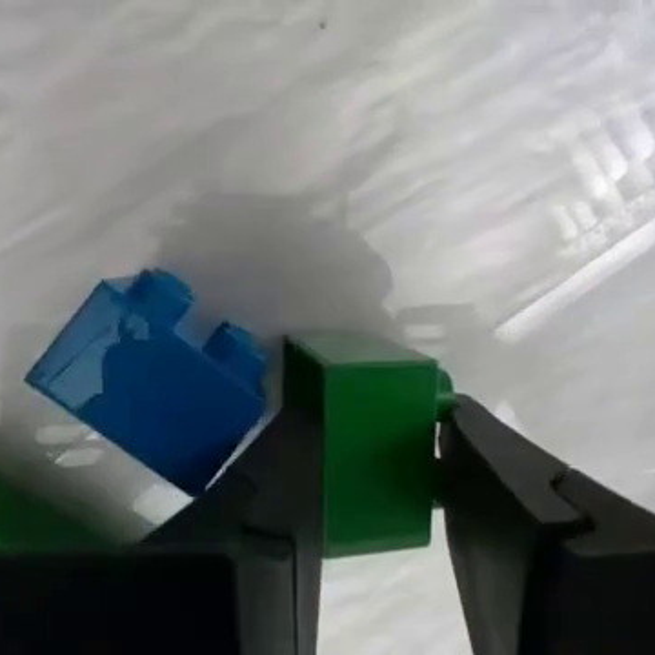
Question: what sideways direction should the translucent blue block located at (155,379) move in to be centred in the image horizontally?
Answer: right

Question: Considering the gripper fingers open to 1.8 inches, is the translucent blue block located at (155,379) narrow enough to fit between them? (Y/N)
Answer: Y

